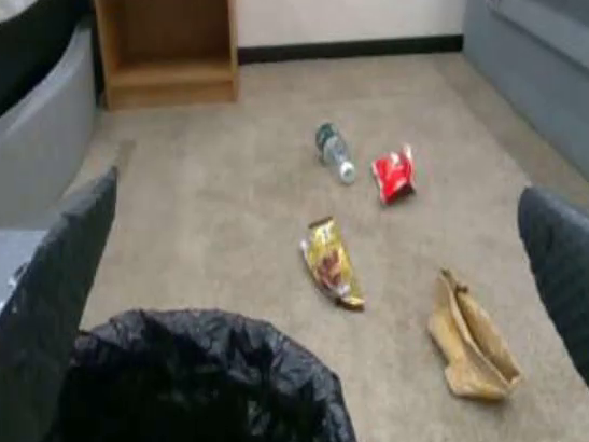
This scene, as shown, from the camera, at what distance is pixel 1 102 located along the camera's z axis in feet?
3.405

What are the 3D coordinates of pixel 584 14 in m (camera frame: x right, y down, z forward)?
(0.630, -0.338, 1.151)

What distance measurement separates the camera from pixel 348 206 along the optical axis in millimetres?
1147

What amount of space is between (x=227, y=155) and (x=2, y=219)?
1.779 ft

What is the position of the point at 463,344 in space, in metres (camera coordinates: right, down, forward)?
(0.245, 0.134, 0.777)

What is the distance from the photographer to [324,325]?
86.6 centimetres

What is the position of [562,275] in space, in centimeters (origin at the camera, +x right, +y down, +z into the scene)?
(6.0, 0.9, 12.0)

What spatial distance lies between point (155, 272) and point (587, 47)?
0.975m

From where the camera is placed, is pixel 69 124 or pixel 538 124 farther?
pixel 538 124

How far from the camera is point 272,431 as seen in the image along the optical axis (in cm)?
41.7

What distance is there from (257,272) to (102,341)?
564 mm

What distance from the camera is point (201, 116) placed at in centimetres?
154.1

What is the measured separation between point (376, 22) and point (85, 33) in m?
1.006

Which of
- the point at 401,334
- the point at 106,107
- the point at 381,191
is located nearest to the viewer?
the point at 401,334

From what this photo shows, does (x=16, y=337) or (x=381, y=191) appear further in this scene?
(x=381, y=191)

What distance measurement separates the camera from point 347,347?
82.7 centimetres

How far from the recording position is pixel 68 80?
48.05 inches

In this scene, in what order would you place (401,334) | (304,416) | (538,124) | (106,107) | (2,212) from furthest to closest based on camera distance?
1. (106,107)
2. (538,124)
3. (2,212)
4. (401,334)
5. (304,416)

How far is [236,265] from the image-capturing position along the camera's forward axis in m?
0.989

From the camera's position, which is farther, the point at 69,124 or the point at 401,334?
the point at 69,124

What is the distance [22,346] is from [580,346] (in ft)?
0.380

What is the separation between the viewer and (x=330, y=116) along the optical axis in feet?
4.997

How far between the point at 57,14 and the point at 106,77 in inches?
8.98
